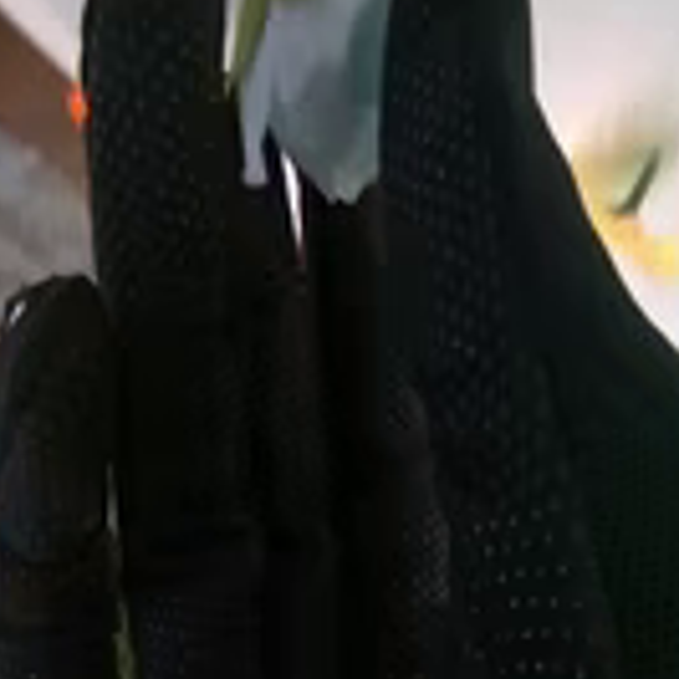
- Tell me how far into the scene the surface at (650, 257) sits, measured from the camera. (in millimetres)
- 221 mm
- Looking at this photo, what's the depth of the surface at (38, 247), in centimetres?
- 197.7 cm
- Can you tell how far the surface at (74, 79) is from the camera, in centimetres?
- 15.7 cm
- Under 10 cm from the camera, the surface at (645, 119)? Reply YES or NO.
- NO
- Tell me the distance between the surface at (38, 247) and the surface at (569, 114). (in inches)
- 83.9 in
